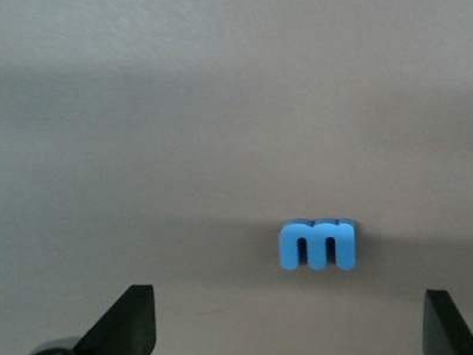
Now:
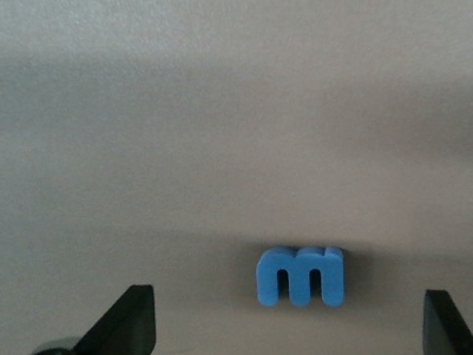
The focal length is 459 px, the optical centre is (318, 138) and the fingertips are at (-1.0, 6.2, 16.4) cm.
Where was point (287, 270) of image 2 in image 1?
[305, 238]
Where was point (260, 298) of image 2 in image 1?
[282, 264]
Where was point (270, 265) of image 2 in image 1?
[291, 234]
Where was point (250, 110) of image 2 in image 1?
[273, 100]
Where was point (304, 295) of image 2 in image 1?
[321, 260]
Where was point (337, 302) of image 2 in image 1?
[350, 266]
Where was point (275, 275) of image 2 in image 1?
[295, 242]
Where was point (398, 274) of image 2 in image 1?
[404, 243]
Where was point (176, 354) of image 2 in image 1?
[208, 314]
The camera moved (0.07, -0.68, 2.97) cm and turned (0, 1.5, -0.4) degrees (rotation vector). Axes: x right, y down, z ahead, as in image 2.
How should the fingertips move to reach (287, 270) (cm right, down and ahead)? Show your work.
Same point in image 1: (305, 238)
Lens distortion: small
Without the rotation = (305, 238) rotated by (0, -1.5, 0.4) degrees = (292, 238)
Disparity in y = 238 - 270 = -32 px
Pixels from centre = 238 - 138 = 100 px
Depth = (focal length * move down - pixels from centre * move ahead) / disparity = (459 * (-0.68) - 100 * 2.97) / (-32) = (-312.12 - 297) / (-32) = -609.12 / (-32) = 19.0 cm
Right of the camera = (x - centre x) * depth / focal length = (287 - 318) * 19.0 / 459 = -1.3 cm
Down from the camera = (y - centre y) * depth / focal length = (270 - 138) * 19.0 / 459 = 5.5 cm
From the fingertips = (right, down, depth) - fingertips = (-1.3, 5.5, 19.0) - (-1.0, 6.2, 16.4) = (-0.3, -0.7, 2.6) cm
If I closed now, would that point be between the fingertips? no
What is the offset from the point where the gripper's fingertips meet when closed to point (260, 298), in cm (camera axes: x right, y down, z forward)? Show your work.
Same point in image 1: (282, 264)
Lens distortion: small
Without the rotation = (282, 264) rotated by (0, -1.5, 0.4) degrees = (269, 264)
Disparity in y = 264 - 298 = -34 px
Pixels from centre = 264 - 138 = 126 px
Depth = (focal length * move down - pixels from centre * move ahead) / disparity = (459 * (-0.68) - 126 * 2.97) / (-34) = (-312.12 - 374.22) / (-34) = -686.34 / (-34) = 20.2 cm
Right of the camera = (x - centre x) * depth / focal length = (260 - 318) * 20.2 / 459 = -2.6 cm
Down from the camera = (y - centre y) * depth / focal length = (298 - 138) * 20.2 / 459 = 7.0 cm
From the fingertips = (right, down, depth) - fingertips = (-2.6, 7.0, 20.2) - (-1.0, 6.2, 16.4) = (-1.6, 0.8, 3.8) cm
If I closed now, would that point be between the fingertips? no
